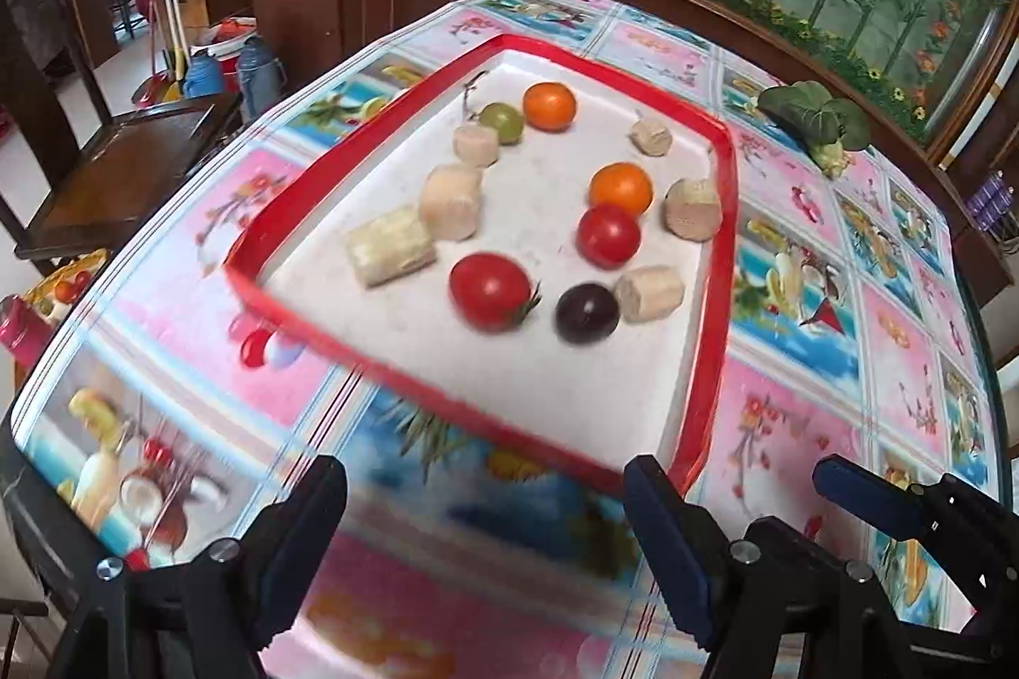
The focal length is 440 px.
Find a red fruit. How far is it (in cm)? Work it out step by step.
Position in the image: (609, 237)
Edges: (581, 218), (633, 253)
Span in pixels = √((633 - 581)² + (253 - 218)²) = 63 px
Real span ≈ 3.0 cm
Distance from the camera = focal length × real span / span in pixels = 440 × 3.0 / 63 = 21.0 cm
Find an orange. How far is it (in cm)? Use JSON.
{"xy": [550, 105], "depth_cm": 24.5}
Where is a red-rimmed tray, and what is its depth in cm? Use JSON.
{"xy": [490, 385], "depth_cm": 17.3}
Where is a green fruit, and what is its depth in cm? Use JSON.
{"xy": [498, 115], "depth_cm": 23.5}
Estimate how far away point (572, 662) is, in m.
0.124
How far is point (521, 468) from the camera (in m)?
0.161
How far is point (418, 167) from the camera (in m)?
0.231
